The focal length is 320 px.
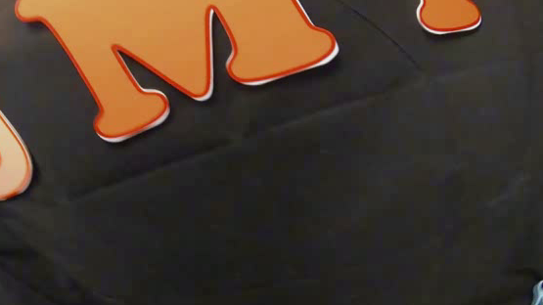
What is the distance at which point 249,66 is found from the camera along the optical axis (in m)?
0.401

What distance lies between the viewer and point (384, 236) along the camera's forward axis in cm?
57.1

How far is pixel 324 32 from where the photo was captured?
39.6 centimetres

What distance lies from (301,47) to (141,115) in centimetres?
24.4

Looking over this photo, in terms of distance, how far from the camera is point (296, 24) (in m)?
0.385

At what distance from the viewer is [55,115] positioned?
1.242ft

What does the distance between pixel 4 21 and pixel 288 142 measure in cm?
47.6

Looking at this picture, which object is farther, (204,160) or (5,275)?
(5,275)

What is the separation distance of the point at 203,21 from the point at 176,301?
2.175ft

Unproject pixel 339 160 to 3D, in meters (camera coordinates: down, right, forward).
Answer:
(0.012, 0.107, 0.485)

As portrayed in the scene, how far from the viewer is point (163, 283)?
23.39 inches

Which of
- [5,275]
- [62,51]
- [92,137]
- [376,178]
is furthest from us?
[5,275]

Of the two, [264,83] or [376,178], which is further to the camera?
[376,178]

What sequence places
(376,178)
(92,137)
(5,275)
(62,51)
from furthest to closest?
(5,275)
(376,178)
(92,137)
(62,51)

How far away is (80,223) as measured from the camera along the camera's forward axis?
487mm

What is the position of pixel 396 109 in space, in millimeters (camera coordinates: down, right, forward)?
(-79, 199, 457)

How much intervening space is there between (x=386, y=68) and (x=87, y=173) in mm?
500

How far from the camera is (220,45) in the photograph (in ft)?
1.254

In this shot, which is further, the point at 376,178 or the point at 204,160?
the point at 376,178

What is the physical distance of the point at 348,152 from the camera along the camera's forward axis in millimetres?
479

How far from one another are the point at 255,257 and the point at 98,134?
383 mm

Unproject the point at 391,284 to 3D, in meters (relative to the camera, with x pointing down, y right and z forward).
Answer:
(0.333, 0.319, 0.663)

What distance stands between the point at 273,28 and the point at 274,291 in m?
0.583
